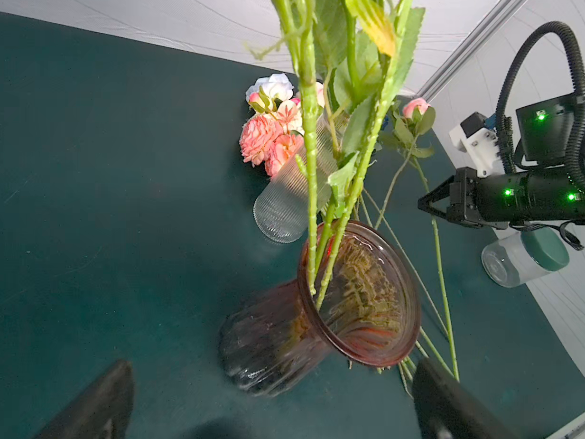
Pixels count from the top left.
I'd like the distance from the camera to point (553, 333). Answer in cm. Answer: 65.4 centimeters
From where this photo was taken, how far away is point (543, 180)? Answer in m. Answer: 0.355 meters
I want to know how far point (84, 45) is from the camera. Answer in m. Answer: 0.472 meters
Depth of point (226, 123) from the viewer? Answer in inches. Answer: 20.9 inches
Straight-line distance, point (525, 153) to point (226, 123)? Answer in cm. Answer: 41.3 centimeters
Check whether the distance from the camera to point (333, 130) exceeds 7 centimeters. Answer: Yes
